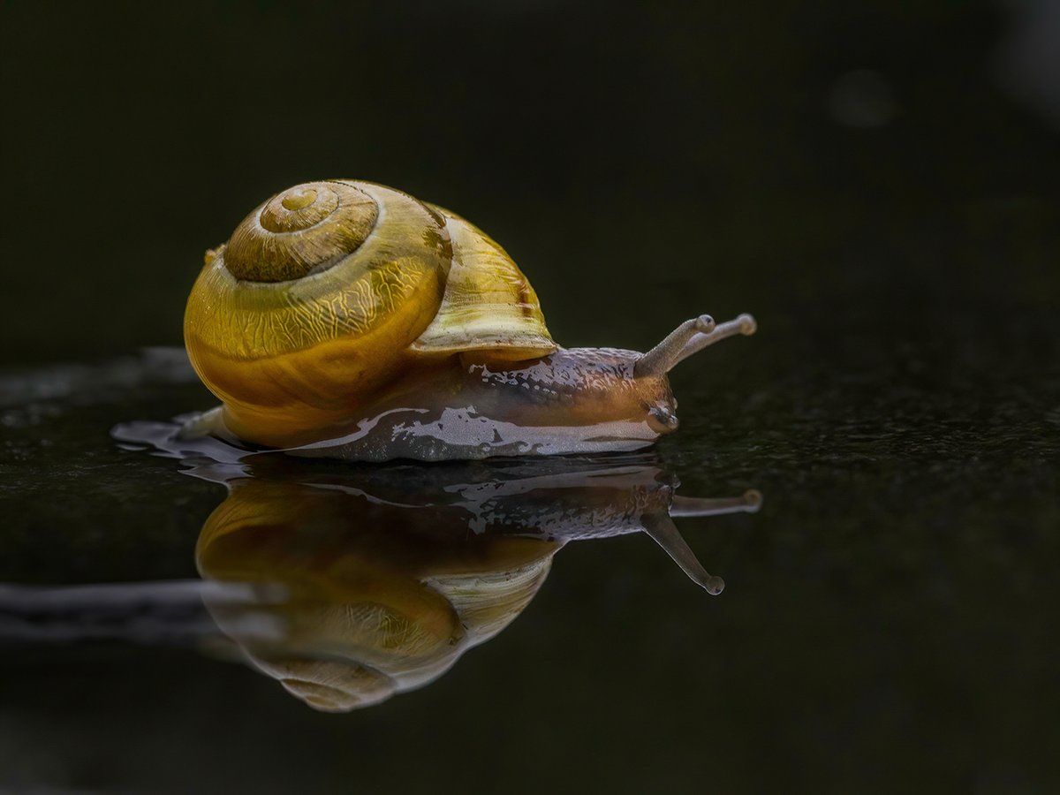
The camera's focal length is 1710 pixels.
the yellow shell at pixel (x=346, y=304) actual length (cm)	1.9
